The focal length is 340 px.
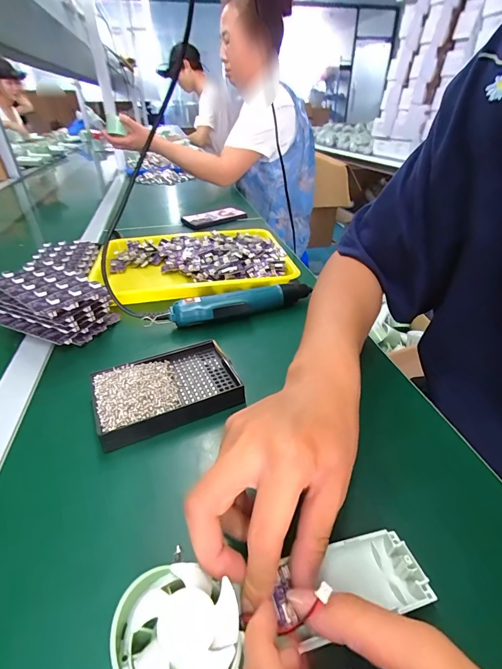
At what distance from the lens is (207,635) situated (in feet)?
0.50

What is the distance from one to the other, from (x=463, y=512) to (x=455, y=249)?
0.23 m

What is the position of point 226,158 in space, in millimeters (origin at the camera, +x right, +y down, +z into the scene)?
(-73, -536, 1021)

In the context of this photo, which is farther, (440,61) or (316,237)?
(316,237)

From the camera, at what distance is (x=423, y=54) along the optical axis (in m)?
1.31

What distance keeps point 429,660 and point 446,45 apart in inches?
70.69

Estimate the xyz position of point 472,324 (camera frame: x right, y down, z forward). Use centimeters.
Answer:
(20.7, -1.0, 31.4)

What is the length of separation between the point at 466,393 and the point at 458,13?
157.1cm

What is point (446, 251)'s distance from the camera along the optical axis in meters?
0.30

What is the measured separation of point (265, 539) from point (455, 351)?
0.911ft

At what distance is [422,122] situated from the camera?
140.2cm

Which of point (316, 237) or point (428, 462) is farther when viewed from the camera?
point (316, 237)

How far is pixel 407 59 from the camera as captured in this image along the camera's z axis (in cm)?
138.1

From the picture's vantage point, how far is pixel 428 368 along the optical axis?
1.291 ft

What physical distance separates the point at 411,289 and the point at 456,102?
0.17 meters

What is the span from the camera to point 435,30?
1.26 metres

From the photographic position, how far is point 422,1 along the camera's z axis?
4.254 ft

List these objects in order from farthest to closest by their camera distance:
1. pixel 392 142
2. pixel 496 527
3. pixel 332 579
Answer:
pixel 392 142 > pixel 496 527 > pixel 332 579

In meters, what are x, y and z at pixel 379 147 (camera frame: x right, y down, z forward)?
(0.617, -0.899, 1.611)

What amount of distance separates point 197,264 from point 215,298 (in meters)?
0.14

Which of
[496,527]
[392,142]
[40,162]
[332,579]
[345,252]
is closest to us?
[332,579]

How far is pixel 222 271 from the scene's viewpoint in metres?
0.54

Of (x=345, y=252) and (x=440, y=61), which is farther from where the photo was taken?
(x=440, y=61)
